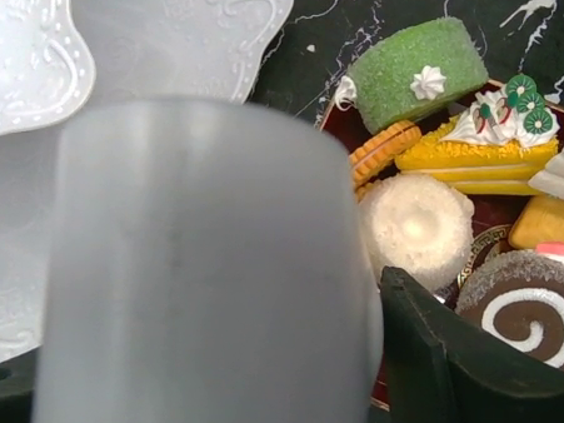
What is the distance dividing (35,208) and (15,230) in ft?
0.053

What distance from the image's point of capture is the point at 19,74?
0.165 m

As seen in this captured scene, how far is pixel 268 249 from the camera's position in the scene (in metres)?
0.079

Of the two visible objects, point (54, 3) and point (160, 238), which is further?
point (54, 3)

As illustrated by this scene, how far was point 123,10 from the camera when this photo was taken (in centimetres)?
32.3

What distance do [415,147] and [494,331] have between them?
90 millimetres

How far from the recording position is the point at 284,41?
1.029 ft

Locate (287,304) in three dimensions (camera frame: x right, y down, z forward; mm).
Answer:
(1, 14, 80)

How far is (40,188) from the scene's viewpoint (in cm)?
31.0

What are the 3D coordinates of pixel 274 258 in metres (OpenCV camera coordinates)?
(-0.001, 0.007, 0.080)

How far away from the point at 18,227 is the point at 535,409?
1.014 feet

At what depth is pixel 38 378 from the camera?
7.3cm

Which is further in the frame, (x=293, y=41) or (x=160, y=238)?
(x=293, y=41)

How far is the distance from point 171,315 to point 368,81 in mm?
197

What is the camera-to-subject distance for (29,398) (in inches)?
2.48

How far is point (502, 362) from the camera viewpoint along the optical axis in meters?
0.077

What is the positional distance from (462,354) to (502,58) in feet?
0.836

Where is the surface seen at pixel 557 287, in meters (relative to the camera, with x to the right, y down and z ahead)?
(0.115, 0.032, 0.219)

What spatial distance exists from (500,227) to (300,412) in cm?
21.7

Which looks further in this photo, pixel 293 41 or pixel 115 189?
pixel 293 41

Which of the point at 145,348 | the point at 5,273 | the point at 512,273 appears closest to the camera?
the point at 145,348

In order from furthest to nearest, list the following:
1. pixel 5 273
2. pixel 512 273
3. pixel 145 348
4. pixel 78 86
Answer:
pixel 5 273
pixel 512 273
pixel 78 86
pixel 145 348

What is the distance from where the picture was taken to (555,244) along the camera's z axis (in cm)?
23.0
